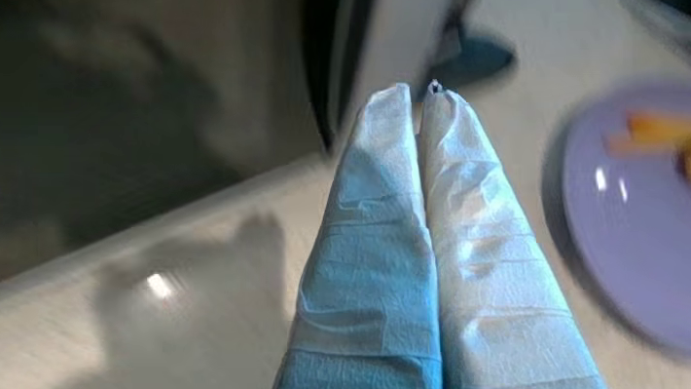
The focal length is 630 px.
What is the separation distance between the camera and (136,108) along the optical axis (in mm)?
285

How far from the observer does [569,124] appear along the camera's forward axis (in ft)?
1.515

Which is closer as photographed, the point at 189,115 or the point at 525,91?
the point at 189,115

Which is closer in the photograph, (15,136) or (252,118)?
(15,136)

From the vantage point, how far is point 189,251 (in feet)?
1.259

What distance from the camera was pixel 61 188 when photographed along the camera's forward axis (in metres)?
0.306

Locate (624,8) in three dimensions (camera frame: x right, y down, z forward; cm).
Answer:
(24.0, -16.0, 52.4)

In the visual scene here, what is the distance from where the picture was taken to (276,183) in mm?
411

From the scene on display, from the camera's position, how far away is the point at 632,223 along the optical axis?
431 millimetres

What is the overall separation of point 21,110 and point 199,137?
0.103m

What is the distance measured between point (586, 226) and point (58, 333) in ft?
1.091

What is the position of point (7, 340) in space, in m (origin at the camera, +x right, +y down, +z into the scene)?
(-0.185, 0.079, 0.349)

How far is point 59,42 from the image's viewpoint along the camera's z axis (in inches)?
8.86

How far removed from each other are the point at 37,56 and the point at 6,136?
0.046 metres

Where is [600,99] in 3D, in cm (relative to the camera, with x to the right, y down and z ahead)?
(18.8, -7.1, 45.8)

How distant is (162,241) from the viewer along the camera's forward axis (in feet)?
1.261

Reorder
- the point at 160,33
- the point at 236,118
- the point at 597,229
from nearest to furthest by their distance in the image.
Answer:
the point at 160,33, the point at 236,118, the point at 597,229

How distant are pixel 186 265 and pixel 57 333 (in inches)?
3.05

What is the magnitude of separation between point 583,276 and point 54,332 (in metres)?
0.322

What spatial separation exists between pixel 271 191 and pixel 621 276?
0.770ft

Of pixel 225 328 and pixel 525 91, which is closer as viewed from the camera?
pixel 225 328

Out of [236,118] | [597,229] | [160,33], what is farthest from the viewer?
[597,229]

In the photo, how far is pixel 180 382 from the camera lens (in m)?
0.351
